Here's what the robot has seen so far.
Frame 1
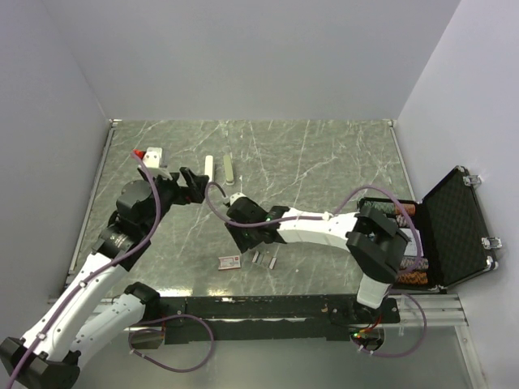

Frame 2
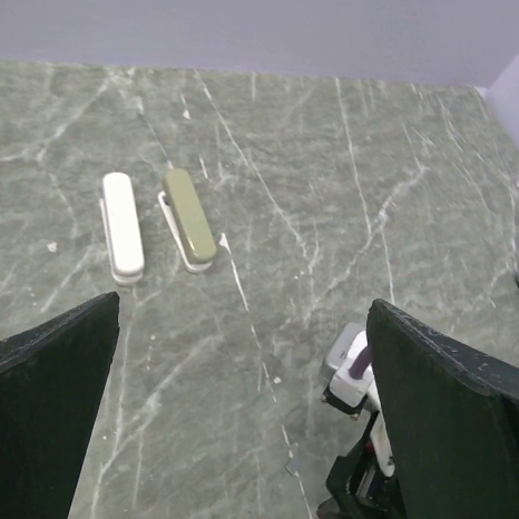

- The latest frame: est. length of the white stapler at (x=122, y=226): 11 cm.
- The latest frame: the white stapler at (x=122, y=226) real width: 3 cm.
